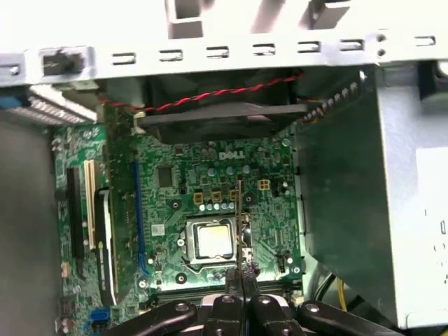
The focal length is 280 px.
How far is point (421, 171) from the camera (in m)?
0.148
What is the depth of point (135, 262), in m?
0.255
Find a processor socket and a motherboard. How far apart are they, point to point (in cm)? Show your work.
Processor socket: at (211, 236), depth ≈ 27.8 cm
Motherboard: at (151, 238), depth ≈ 28.2 cm
Offset across the image ≈ 6.1 cm
Depth offset = 28.2 − 27.8 = 0.4 cm
Straight-line distance = √(offset across the image² + depth offset²) = √(6.1² + 0.4²) = 6.1 cm
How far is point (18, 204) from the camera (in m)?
0.226
